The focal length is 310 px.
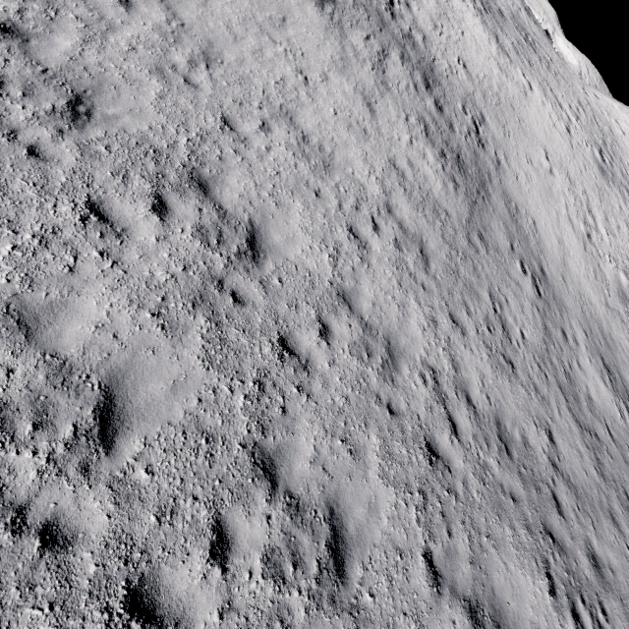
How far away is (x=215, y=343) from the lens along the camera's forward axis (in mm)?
5574

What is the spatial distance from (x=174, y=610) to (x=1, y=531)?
7.24ft

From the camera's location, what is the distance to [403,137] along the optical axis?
1204cm

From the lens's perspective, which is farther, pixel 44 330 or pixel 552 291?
pixel 552 291

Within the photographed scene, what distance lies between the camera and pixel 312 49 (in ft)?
35.7

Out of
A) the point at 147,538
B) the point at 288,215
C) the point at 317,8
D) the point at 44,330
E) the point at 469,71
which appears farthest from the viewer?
the point at 469,71

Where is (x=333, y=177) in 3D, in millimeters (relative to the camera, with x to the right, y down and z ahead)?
(560, -4009, 9195)

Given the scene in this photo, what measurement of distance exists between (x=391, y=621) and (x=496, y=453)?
15.8ft

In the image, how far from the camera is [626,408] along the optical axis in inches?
543

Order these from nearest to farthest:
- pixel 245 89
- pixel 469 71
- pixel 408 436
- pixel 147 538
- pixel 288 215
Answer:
pixel 147 538, pixel 408 436, pixel 288 215, pixel 245 89, pixel 469 71

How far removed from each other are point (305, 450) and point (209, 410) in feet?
6.04

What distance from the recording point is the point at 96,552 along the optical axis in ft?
12.5

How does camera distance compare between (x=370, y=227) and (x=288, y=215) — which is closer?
(x=288, y=215)

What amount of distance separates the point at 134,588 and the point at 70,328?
3.50 m

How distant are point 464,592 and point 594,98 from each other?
155ft

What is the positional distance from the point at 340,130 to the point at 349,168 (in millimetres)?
1515

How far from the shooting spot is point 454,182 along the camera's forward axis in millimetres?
12938

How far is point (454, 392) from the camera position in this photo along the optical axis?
833cm

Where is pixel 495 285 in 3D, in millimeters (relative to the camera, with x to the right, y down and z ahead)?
(6806, -1088, 11805)

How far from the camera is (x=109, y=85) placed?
6578 mm

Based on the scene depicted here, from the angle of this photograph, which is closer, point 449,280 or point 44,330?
point 44,330

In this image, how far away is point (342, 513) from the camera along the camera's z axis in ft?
18.0

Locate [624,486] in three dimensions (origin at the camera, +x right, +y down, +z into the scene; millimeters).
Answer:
(10753, 5947, 10906)
